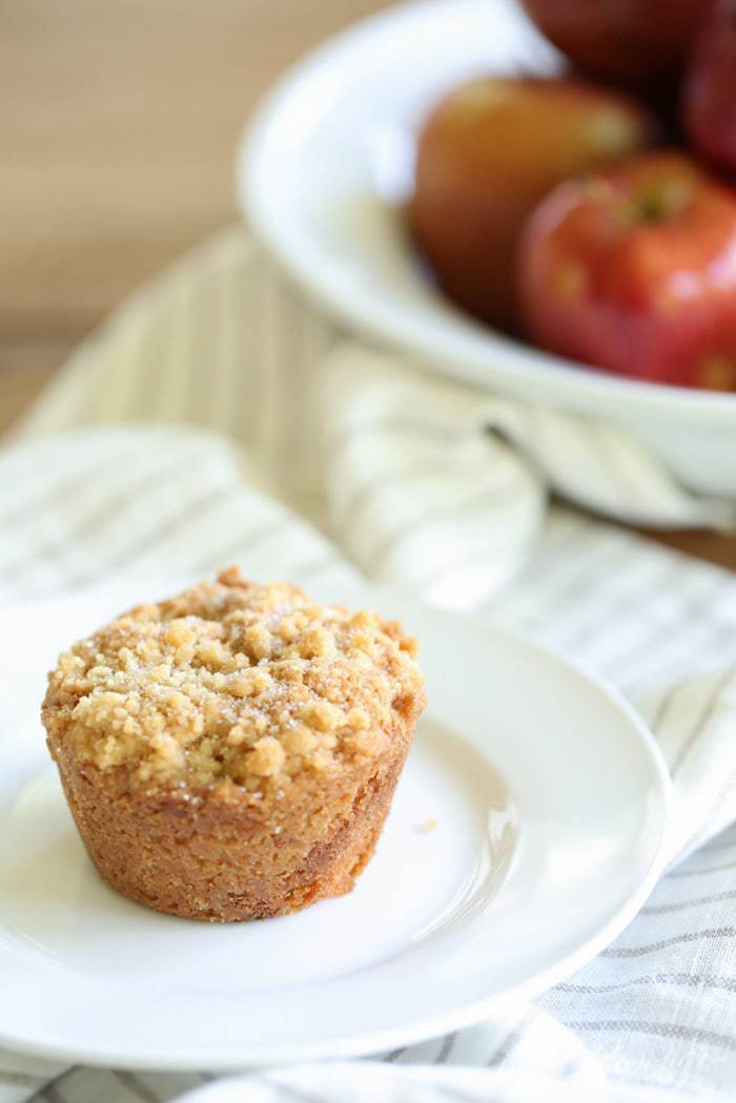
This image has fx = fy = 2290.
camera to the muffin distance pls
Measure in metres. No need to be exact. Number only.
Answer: 0.41
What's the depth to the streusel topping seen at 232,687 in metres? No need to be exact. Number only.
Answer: 0.42
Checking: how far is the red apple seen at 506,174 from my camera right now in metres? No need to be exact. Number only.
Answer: 0.66
